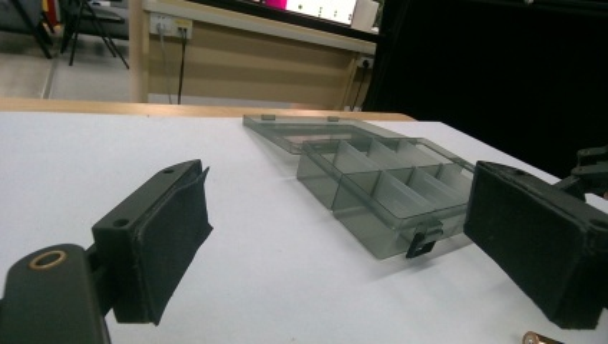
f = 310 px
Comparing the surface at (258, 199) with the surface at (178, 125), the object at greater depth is the surface at (178, 125).
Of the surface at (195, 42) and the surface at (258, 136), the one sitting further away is the surface at (195, 42).
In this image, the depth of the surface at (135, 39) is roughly 143.1 cm.
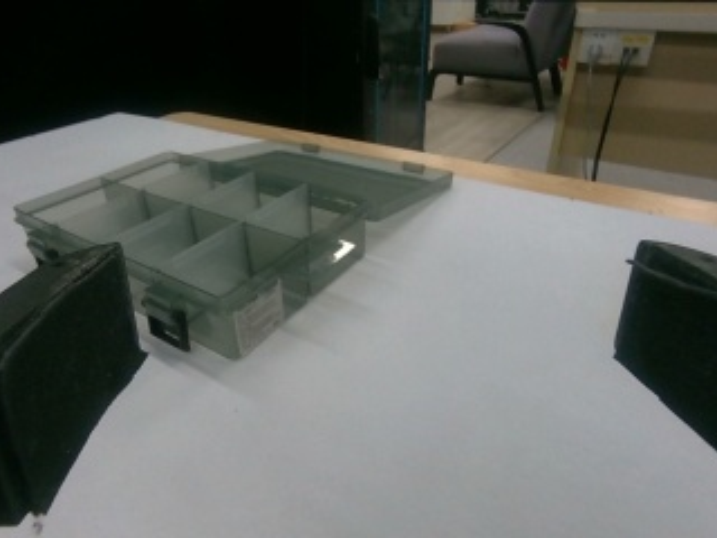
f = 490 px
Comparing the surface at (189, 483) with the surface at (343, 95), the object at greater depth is the surface at (343, 95).
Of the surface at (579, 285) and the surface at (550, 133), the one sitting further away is the surface at (550, 133).
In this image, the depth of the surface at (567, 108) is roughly 147.2 cm.
